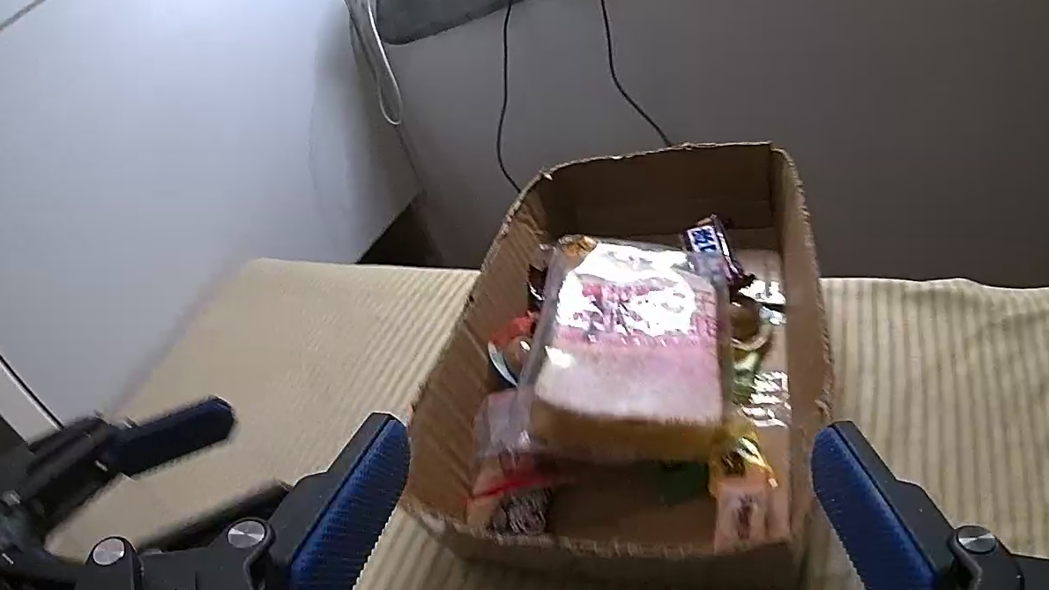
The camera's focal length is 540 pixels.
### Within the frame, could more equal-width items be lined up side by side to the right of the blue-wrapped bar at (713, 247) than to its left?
No

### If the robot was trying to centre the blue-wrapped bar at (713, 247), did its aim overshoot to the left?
Yes

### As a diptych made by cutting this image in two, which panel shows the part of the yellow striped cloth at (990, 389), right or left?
Right

